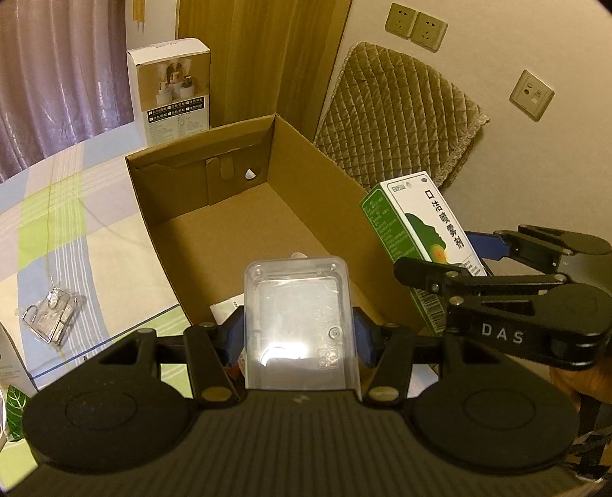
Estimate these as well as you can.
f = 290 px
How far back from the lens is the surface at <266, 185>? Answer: about 18.3 inches
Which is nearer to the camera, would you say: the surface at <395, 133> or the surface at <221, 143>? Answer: the surface at <221, 143>
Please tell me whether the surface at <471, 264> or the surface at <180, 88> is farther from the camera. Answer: the surface at <180, 88>
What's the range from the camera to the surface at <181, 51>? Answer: about 14.6 inches
